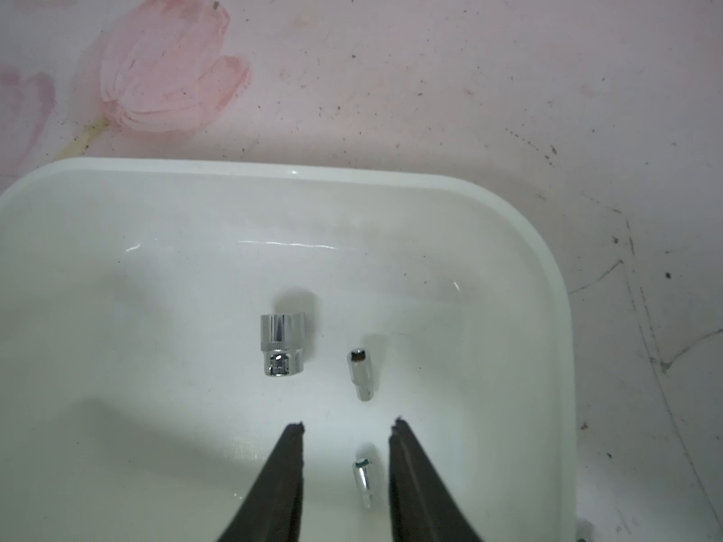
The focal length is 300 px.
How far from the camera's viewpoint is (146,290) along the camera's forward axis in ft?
0.581

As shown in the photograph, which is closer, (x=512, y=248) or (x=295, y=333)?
(x=512, y=248)

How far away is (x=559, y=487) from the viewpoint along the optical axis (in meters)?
0.103

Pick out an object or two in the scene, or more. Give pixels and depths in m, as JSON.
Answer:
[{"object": "storage box", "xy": [288, 173], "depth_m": 0.121}, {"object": "large socket", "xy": [283, 344], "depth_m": 0.170}, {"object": "slim socket", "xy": [362, 479], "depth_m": 0.158}, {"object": "desktop", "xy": [476, 93], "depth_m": 0.194}]

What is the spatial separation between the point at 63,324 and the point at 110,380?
3.9 cm

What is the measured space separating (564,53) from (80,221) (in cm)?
29.5

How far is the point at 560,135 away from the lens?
18.9 cm

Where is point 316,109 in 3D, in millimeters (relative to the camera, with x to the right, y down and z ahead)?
(-30, -99, 195)

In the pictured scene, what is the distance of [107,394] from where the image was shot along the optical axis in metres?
0.169

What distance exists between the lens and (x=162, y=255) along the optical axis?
17.9 cm

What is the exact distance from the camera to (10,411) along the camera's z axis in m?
0.135

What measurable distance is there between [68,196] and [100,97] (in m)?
0.114

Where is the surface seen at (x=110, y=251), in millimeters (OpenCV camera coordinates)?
(-150, -11, 171)

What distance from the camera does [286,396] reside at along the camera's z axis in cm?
16.9

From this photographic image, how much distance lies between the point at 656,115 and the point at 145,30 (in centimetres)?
33.9

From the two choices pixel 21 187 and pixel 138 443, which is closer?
pixel 21 187

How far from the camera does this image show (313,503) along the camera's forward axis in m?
0.161

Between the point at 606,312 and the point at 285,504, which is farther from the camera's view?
the point at 606,312
